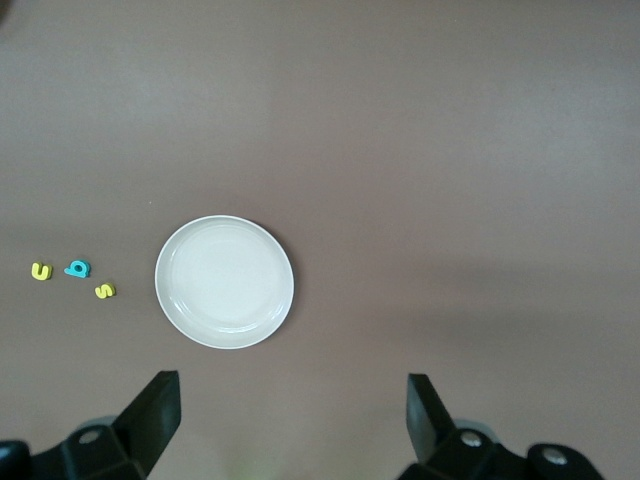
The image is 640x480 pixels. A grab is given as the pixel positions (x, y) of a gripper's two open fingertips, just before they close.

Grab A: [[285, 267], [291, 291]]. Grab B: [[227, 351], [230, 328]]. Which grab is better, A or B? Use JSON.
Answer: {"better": "B", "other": "too_narrow"}

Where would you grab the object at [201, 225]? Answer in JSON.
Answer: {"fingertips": [[275, 279], [301, 278]]}

